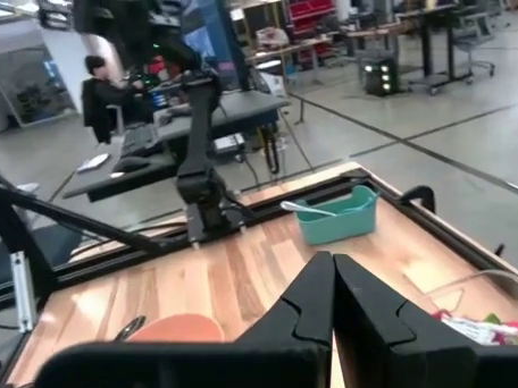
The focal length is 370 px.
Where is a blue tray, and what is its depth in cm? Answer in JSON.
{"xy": [325, 228], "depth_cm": 68.6}
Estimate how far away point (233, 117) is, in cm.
127.0
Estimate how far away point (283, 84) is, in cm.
577.5
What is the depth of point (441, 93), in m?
4.64
